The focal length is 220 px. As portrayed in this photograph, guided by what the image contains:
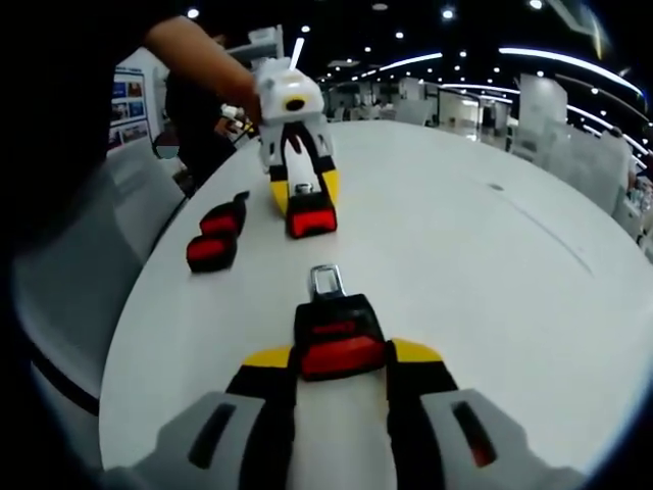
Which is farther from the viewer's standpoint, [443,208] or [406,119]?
[406,119]

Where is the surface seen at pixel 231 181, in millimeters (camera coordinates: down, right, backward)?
(-165, -241, -448)

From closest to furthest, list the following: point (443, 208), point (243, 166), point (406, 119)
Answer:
point (443, 208)
point (243, 166)
point (406, 119)

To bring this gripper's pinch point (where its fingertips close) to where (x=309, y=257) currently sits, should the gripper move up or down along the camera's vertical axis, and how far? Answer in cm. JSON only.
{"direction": "up", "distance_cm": 5.6}

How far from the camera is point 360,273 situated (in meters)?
0.182

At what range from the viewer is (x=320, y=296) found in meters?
0.158

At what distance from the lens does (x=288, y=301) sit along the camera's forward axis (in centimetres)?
16.3

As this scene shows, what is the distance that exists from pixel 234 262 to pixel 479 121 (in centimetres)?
652.9

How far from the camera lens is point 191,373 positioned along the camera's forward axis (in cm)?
11.1

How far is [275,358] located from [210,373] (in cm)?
7.1

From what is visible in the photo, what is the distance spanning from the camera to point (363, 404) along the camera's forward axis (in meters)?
0.098

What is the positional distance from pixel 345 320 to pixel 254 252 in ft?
0.463

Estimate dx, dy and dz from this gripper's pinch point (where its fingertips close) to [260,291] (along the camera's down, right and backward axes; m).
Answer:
(-0.028, -0.066, -0.047)

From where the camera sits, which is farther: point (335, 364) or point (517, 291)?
point (517, 291)

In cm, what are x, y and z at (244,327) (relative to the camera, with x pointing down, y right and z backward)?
(5.6, -6.7, -14.5)

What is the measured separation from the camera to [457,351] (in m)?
0.114

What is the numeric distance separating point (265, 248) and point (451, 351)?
19.5 centimetres

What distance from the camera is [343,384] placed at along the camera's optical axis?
4.30 inches

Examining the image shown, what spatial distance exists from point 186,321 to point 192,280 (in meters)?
0.054

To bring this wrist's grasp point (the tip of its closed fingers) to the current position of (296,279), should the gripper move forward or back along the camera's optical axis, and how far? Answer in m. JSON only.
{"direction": "forward", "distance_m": 0.056}

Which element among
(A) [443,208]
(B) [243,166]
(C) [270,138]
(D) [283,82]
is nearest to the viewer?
(D) [283,82]

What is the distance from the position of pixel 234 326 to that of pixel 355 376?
96mm

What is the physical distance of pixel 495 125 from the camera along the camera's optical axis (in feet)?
11.955

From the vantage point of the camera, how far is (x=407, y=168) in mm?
403

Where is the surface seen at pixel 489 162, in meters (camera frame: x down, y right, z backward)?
(-0.264, 0.463, -0.482)

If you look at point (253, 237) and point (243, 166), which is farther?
point (243, 166)

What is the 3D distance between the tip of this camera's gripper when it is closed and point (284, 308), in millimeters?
56
